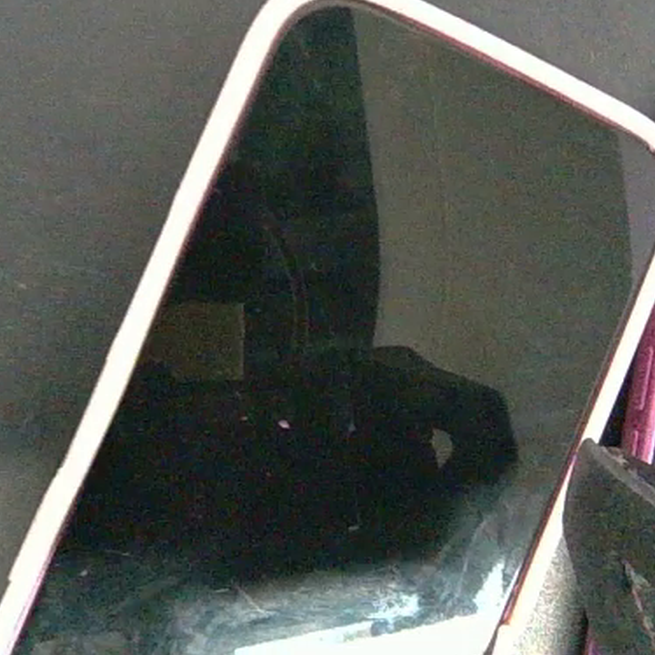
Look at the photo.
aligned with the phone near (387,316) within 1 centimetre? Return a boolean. False
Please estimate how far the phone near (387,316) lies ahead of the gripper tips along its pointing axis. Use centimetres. Estimated 1.8 centimetres.
